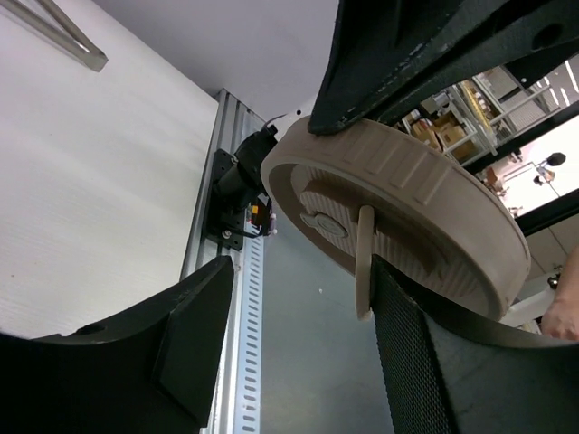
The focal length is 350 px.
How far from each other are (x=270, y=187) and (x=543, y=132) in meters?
5.545

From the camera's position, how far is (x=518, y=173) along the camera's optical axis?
4699mm

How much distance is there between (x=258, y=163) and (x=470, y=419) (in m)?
0.455

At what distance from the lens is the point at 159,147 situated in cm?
53.4

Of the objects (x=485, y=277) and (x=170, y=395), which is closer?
(x=170, y=395)

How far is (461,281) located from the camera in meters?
0.123

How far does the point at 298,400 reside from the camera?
1.581ft

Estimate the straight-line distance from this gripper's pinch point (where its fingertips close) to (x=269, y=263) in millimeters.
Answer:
446

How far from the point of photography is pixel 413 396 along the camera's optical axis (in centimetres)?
8.5

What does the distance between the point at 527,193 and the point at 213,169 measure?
504.6cm

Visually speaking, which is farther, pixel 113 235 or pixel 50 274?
pixel 113 235

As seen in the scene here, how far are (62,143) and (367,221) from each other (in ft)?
1.382

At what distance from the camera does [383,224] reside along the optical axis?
0.132 metres

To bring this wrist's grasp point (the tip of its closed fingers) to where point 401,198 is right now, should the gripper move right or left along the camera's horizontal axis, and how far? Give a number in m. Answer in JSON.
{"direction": "right", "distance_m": 0.030}

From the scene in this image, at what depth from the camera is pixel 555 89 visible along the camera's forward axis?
4.428m

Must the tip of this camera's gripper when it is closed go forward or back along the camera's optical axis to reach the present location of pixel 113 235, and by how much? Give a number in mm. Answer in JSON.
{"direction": "forward", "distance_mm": 252}

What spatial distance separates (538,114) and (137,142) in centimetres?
539.3

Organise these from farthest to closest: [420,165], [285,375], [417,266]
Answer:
[285,375] → [417,266] → [420,165]

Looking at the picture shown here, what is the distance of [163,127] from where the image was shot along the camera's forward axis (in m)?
0.565

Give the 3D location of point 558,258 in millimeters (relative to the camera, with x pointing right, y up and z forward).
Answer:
(3033, -464, 4006)

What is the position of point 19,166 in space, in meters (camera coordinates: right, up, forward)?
(-0.283, 0.052, 0.360)

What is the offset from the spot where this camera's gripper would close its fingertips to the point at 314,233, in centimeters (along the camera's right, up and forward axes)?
(1.0, 1.1, 4.0)

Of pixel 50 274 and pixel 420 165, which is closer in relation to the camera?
pixel 420 165

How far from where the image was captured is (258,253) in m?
0.583

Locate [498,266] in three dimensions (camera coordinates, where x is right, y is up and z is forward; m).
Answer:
(0.061, -0.015, 0.106)

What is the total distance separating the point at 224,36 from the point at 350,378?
26.77 inches

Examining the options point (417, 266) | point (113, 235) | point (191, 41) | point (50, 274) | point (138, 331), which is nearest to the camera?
point (138, 331)
